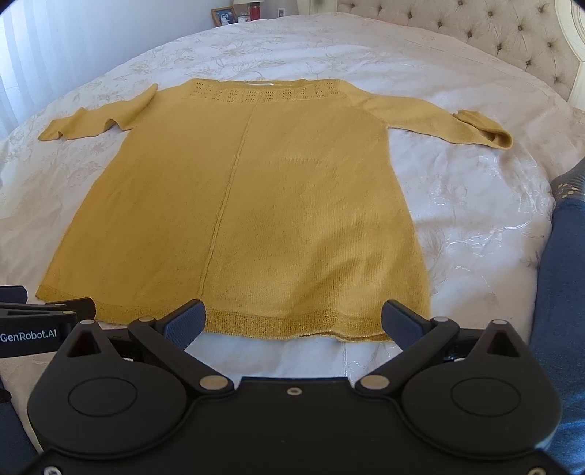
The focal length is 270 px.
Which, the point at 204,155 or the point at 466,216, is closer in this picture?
the point at 466,216

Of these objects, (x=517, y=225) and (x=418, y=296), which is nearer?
(x=418, y=296)

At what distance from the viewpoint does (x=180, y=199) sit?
27.4cm

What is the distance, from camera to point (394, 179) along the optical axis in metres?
0.295

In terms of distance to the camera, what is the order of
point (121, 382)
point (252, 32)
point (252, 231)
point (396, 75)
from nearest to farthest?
point (121, 382), point (252, 231), point (396, 75), point (252, 32)

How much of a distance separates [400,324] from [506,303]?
195 mm

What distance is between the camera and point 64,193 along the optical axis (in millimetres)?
294

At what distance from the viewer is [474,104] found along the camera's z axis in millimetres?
479

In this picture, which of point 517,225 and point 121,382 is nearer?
point 121,382

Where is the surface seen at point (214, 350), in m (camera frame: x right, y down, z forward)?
(-0.062, 0.083, 0.187)

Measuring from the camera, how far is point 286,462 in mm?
35

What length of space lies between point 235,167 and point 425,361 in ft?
0.947

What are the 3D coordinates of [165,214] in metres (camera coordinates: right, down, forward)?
(-0.137, -0.027, 0.262)

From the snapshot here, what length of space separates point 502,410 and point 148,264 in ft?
0.863

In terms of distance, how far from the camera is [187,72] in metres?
0.520

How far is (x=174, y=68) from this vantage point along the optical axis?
552mm

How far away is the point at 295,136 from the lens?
34.4cm

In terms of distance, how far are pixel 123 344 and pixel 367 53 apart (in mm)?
768

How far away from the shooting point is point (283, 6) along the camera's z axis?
4.239 ft

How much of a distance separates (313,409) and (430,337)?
4.7 centimetres

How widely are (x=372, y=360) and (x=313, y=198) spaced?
0.164 m

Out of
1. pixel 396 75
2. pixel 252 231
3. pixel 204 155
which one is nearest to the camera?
pixel 252 231

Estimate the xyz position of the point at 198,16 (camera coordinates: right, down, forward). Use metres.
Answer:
(-0.631, -1.446, 1.235)
